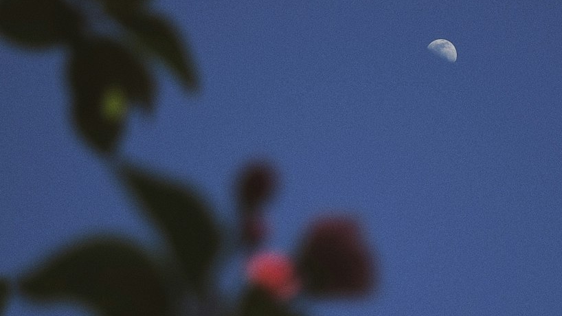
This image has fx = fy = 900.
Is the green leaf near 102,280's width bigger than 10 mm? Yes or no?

yes

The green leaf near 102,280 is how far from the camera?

298 mm

